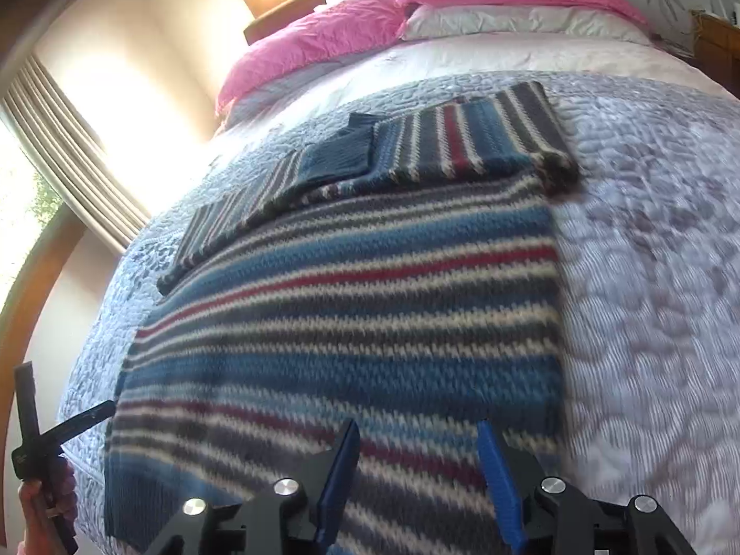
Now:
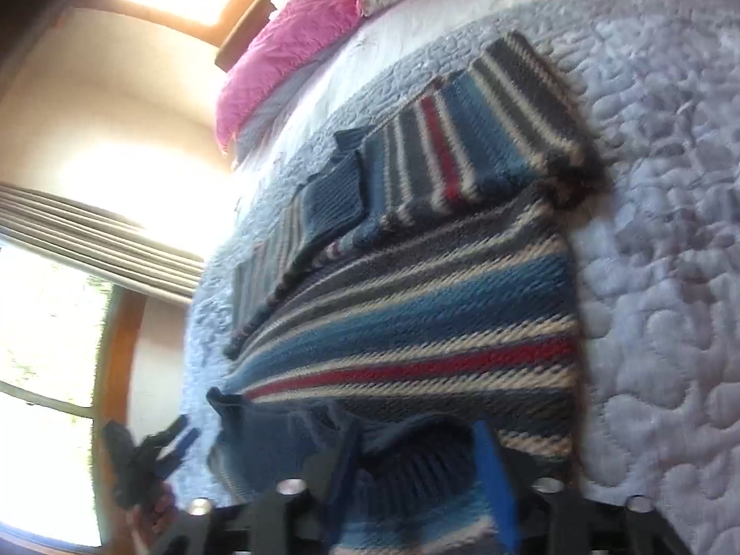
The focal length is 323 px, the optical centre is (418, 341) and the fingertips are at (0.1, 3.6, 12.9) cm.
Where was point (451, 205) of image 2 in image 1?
[456, 171]
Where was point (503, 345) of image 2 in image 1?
[494, 251]
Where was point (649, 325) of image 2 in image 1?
[609, 258]
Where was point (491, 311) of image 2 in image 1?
[485, 233]
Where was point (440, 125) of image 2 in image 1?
[456, 125]
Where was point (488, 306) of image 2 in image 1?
[481, 230]
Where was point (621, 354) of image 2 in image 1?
[589, 271]
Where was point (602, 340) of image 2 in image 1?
[574, 262]
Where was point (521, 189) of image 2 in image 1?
[518, 171]
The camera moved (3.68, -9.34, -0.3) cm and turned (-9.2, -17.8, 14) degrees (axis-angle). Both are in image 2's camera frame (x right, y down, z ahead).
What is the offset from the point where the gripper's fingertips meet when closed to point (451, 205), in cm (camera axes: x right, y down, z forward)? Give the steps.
In image 1: (456, 171)
Lens distortion: too large to triangulate
Depth by eye ~ 19.2 cm
Right of the camera ~ 2.1 cm
Down from the camera ~ -8.7 cm
Offset = (right, down, depth) - fingertips = (2.1, -8.7, 19.2) - (0.1, 3.6, 12.9) = (2.0, -12.3, 6.3) cm
Would closing now pinch that exact spot? no
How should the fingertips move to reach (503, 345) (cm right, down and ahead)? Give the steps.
In image 1: (494, 251)
Lens distortion: small
Without the rotation = (494, 251) rotated by (9.2, 17.8, -14) degrees = (584, 143)
Parallax in y = 143 - 345 = -202 px
Pixels from centre = 143 - 341 = -198 px
Depth = (focal length * move down - pixels from centre * move ahead) / parallax = (323 * (-9.34) - (-198) * (-0.3)) / (-202) = (-3016.82 - 59.4) / (-202) = -3076.22 / (-202) = 15.2 cm
Right of the camera = (x - centre x) * depth / focal length = (503 - 418) * 15.2 / 323 = 4.0 cm
Down from the camera = (y - centre y) * depth / focal length = (345 - 341) * 15.2 / 323 = 0.2 cm
Offset = (right, down, depth) - fingertips = (4.0, 0.2, 15.2) - (0.1, 3.6, 12.9) = (3.9, -3.4, 2.3) cm
Would closing now pinch that exact spot? no
